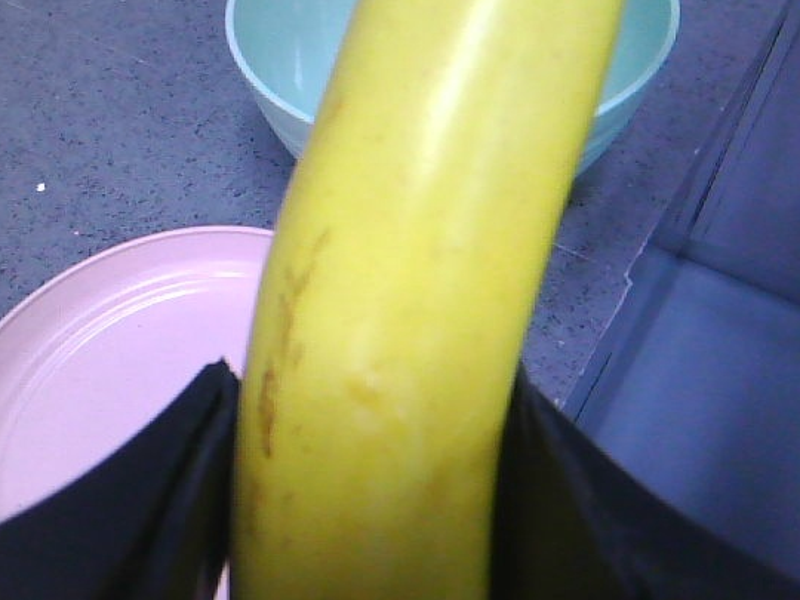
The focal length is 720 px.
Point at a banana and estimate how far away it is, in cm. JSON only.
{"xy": [431, 178], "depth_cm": 8.8}
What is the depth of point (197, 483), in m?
0.087
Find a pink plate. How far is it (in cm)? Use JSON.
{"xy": [100, 348], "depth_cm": 33.0}
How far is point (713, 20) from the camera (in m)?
0.453
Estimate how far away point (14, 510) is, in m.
0.287
